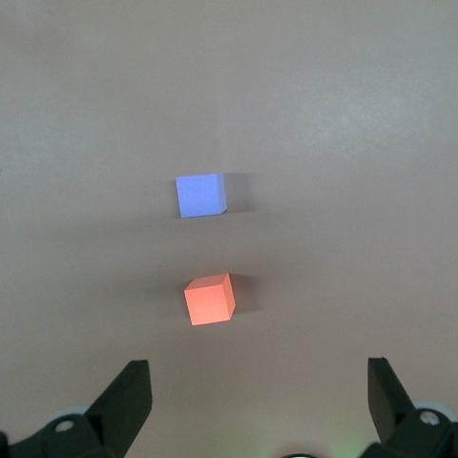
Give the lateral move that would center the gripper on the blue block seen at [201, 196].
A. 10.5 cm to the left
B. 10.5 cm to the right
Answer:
A. 10.5 cm to the left
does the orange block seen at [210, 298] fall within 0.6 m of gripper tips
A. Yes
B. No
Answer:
A. Yes
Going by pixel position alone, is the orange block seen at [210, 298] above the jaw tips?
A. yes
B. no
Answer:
A. yes
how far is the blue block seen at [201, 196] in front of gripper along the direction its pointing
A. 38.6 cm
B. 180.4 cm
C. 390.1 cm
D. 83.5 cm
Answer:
A. 38.6 cm
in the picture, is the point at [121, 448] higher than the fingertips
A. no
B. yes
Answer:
A. no
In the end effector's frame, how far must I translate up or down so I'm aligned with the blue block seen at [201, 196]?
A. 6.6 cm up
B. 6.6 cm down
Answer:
A. 6.6 cm up
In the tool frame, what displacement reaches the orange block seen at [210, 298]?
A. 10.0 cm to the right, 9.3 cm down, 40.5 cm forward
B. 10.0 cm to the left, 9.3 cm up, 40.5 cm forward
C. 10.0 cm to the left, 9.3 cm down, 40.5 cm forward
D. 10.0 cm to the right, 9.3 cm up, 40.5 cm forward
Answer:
C. 10.0 cm to the left, 9.3 cm down, 40.5 cm forward
